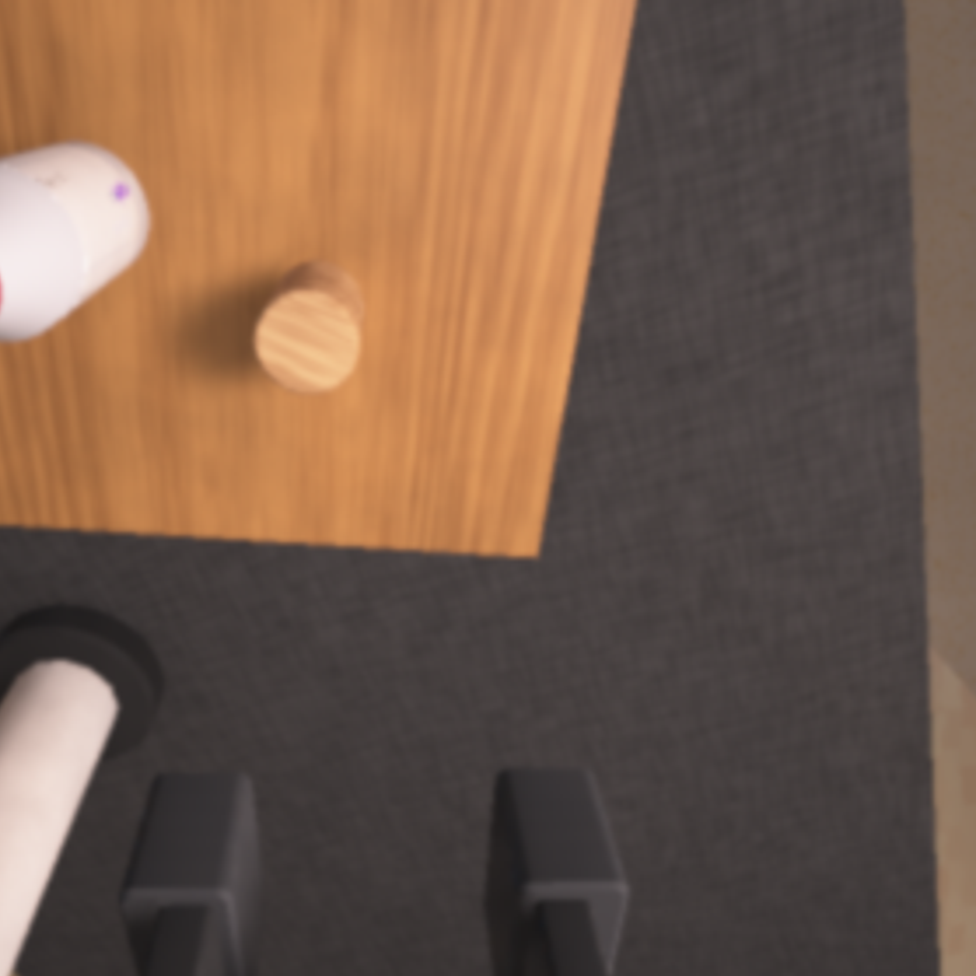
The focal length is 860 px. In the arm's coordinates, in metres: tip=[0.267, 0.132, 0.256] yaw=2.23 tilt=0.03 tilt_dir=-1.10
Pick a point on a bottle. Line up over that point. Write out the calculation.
Bottle: at (5, 246)
Spot straight below the gripper: (392, 262)
Error right in the image ~ -0.106 m
Error up in the image ~ 0.025 m
Image right, in the arm's axes = (cos(yaw), sin(yaw)) = (cos(2.23), sin(2.23)) = (-0.612, 0.790)
Image up, in the arm's axes = (-sin(yaw), cos(yaw)) = (-0.790, -0.612)
Move = error right * image right + error up * image up = -0.106 * (-0.612, 0.790) + 0.025 * (-0.790, -0.612) = (0.045, -0.099) m
New position = tip + move = (0.267, 0.132) + (0.045, -0.099) = (0.312, 0.033) m
Length of the move = sqrt(0.045**2 + (-0.099)**2) = 0.109 m
Lined up already (within 0.02 m)? 0.109 >= 0.02, so no
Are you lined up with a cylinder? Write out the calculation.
Cylinder: at (309, 327)
Spot straight below the gripper: (392, 262)
Error right in the image ~ -0.029 m
Error up in the image ~ -0.012 m
Image right, in the arm's axes = (cos(yaw), sin(yaw)) = (cos(2.23), sin(2.23)) = (-0.612, 0.790)
Image up, in the arm's axes = (-sin(yaw), cos(yaw)) = (-0.790, -0.612)
Move = error right * image right + error up * image up = -0.029 * (-0.612, 0.790) + (-0.012) * (-0.790, -0.612) = (0.027, -0.016) m
New position = tip + move = (0.267, 0.132) + (0.027, -0.016) = (0.294, 0.116) m
Length of the move = sqrt(0.027**2 + (-0.016)**2) = 0.031 m
Lined up (within 0.02 m)? 0.031 >= 0.02, so no
